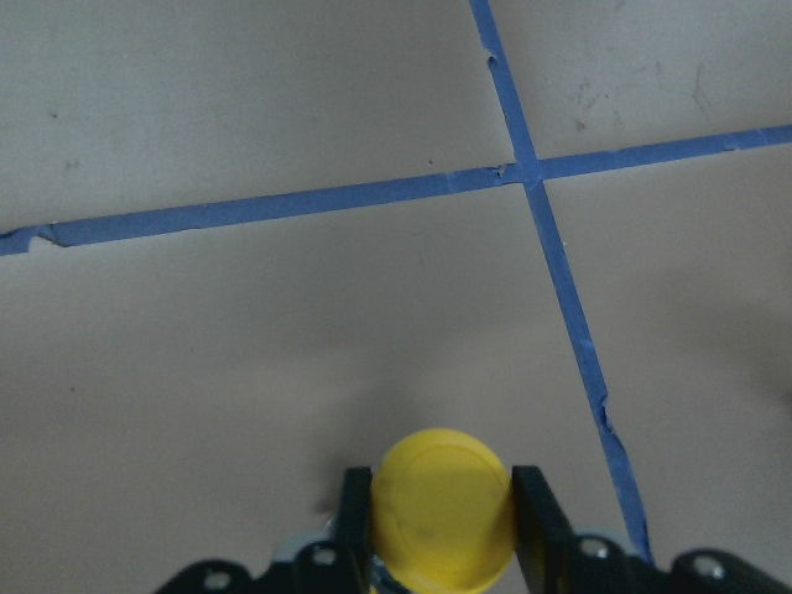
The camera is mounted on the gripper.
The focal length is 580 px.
- What's the distance between the gripper's fingertips and the yellow button? Report lengths in centimetres. Round it.
- That's about 2cm.
